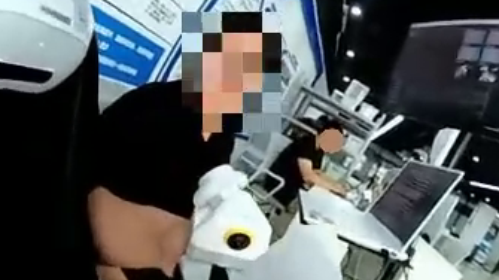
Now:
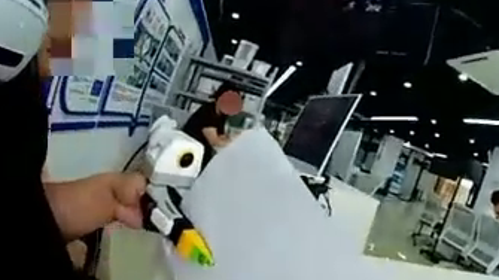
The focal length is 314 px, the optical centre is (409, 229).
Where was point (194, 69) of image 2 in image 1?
[303, 97]
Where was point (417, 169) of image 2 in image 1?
out of view
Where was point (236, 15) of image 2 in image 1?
[350, 53]
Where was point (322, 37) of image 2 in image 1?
[431, 99]
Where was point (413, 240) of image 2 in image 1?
out of view
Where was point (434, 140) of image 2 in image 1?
out of view
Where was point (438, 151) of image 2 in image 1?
out of view
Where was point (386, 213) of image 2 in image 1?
out of view
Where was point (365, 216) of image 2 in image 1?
out of view
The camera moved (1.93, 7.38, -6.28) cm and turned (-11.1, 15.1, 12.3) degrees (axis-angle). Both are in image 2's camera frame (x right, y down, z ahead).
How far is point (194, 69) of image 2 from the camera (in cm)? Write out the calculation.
In image 1: (303, 97)
Lens distortion: too large to triangulate
Depth by eye ≈ 375.5 cm
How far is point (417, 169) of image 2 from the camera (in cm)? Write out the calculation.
In image 1: out of view, so can't triangulate
Depth by eye ≈ 539.9 cm
